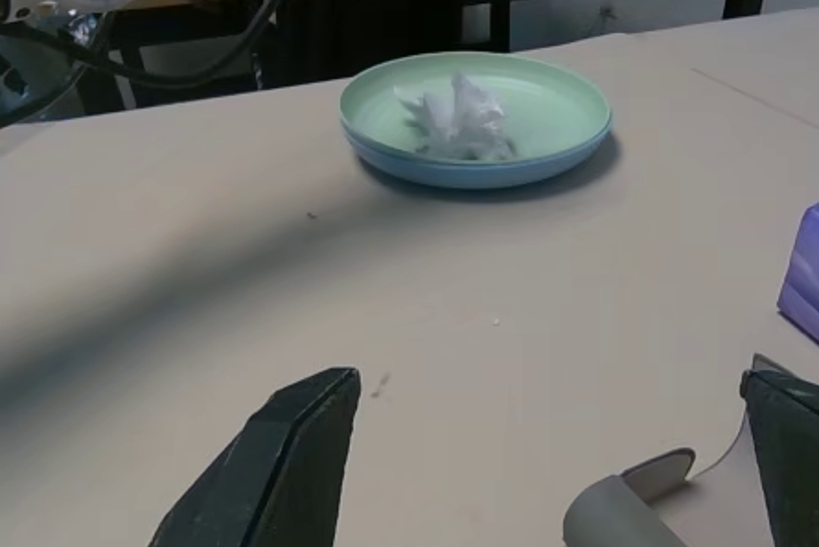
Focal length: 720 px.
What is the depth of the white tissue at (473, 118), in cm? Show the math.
Physical span ≈ 5.3 cm
Edge pixels: (423, 134), (502, 110)
Apparent span = √((502 − 423)² + (134 − 110)²) = 83 px
Depth = focal length × physical span / apparent span = 720 × 5.3 / 83 = 46.0 cm
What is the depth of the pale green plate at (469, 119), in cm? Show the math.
Physical span ≈ 17.8 cm
Edge pixels: (343, 119), (610, 119)
Apparent span = 610 − 343 = 267 px
Depth = focal length × physical span / apparent span = 720 × 17.8 / 267 = 48.0 cm
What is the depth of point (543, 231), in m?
0.412
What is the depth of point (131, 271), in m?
0.375
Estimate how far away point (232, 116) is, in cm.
55.1
